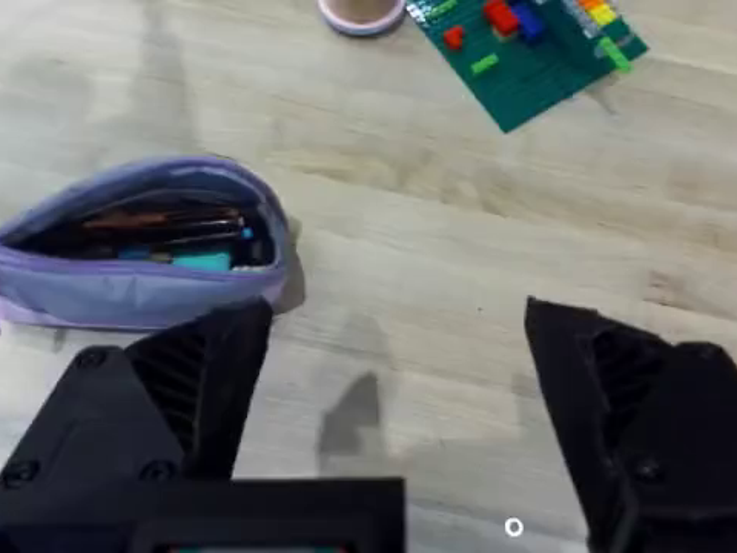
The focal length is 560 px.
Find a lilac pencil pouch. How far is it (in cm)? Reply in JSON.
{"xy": [128, 294], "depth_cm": 34.4}
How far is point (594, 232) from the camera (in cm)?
45.0
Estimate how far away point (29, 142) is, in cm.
46.4
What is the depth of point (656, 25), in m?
0.513
